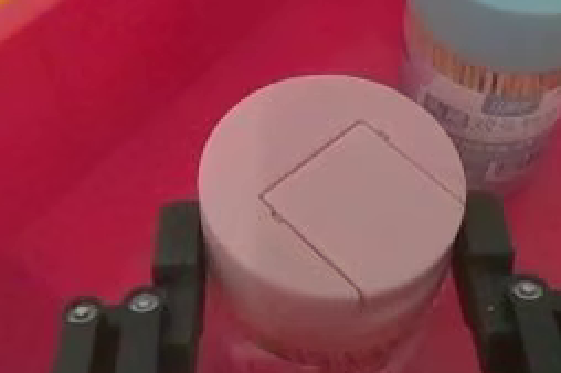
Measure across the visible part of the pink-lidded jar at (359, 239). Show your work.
True size ≈ 4.4 cm
Opposite edges: (208, 249), (455, 233)
Apparent size = √((455 - 208)² + (249 - 233)²) = 248 px
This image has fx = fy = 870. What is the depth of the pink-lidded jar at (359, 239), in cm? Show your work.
Distance from the camera = focal length · true size / apparent size = 870 · 4.4 / 248 = 15.4 cm
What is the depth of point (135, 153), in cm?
25.7
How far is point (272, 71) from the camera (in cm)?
28.1
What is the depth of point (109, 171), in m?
0.253
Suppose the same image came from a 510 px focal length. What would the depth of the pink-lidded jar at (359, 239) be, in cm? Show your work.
Distance from the camera = focal length · true size / apparent size = 510 · 4.4 / 248 = 9.0 cm
